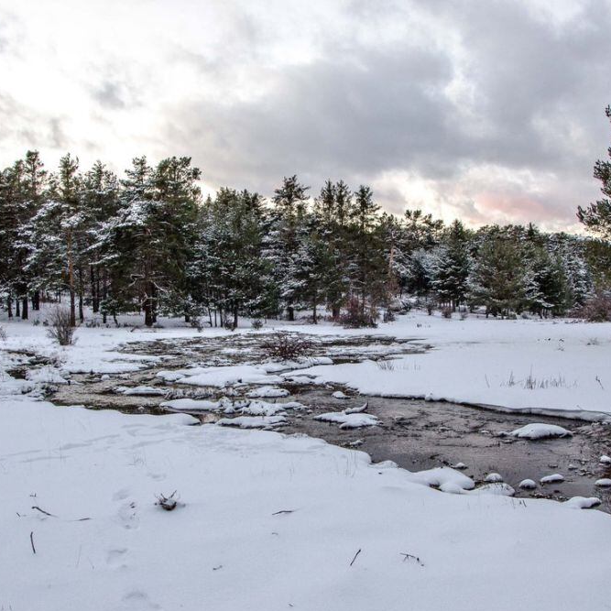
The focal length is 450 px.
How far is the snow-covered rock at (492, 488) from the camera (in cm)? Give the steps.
Endpoints: (474, 489), (514, 492)
Real size ≈ 37.8 cm
Apparent size = √((514 - 474)² + (492 - 489)²) = 40 px
Distance from the camera = focal length × real size / apparent size = 450 × 37.8 / 40 = 425.2 cm
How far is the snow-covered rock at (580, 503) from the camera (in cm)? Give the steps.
Endpoints: (563, 502), (601, 502)
Real size ≈ 32.8 cm
Apparent size = 601 - 563 = 38 px
Distance from the camera = focal length × real size / apparent size = 450 × 32.8 / 38 = 388.4 cm
